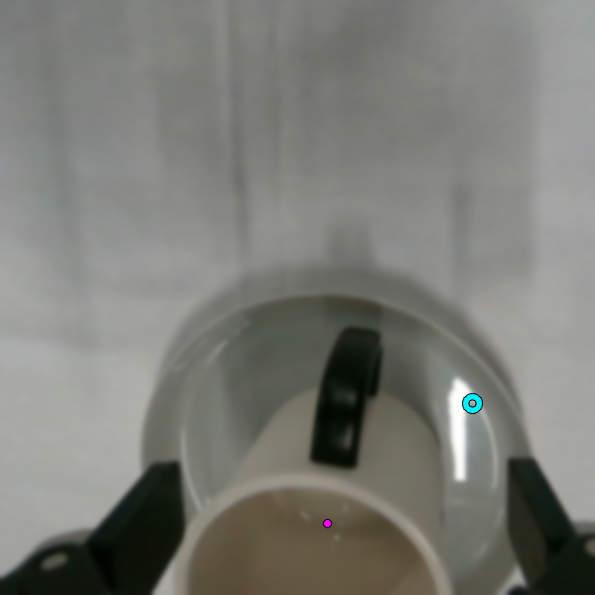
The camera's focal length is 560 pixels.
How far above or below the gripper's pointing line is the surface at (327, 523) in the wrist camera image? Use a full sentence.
In gripper coordinates, the vertical delta from the gripper's pointing axis to the surface at (327, 523) is 7.2cm down.
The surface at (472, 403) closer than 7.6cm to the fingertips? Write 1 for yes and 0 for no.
0
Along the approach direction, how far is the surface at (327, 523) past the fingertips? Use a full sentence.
The approach-axis offset between the TCP and the surface at (327, 523) is 9.0cm.
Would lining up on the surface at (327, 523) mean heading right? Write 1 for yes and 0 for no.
0
